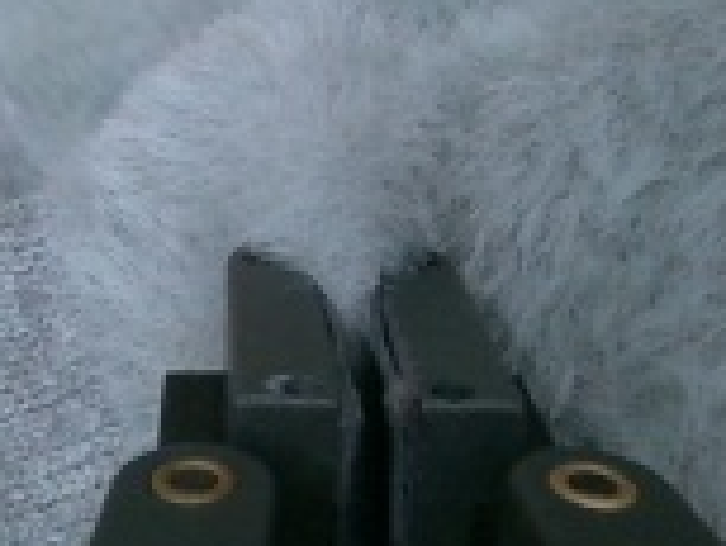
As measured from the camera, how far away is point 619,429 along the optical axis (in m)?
0.099

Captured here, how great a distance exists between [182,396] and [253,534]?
24 mm

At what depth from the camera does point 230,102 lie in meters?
0.124

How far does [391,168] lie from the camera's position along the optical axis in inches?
4.31

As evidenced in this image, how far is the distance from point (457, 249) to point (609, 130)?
0.072 ft

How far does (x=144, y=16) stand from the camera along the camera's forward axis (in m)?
0.203

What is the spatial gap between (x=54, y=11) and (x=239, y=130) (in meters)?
0.102

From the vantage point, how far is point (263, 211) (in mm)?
111

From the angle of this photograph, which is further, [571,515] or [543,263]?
[543,263]

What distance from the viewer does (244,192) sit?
11.4 cm

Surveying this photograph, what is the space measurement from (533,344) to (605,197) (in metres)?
0.018

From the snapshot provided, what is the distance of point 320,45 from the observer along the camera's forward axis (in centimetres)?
12.7

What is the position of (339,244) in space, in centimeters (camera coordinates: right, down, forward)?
(-0.3, -0.3, 10.3)

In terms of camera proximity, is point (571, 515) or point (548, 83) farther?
point (548, 83)

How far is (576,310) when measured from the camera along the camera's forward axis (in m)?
0.102

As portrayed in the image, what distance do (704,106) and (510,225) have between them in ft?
0.087

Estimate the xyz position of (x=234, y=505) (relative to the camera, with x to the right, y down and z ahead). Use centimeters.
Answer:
(-0.8, 1.5, 6.7)

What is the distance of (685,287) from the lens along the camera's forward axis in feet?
0.339

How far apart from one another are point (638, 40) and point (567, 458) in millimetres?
63

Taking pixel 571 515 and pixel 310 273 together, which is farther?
pixel 310 273

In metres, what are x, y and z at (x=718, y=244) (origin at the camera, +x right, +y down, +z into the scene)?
(0.034, -0.003, 0.105)
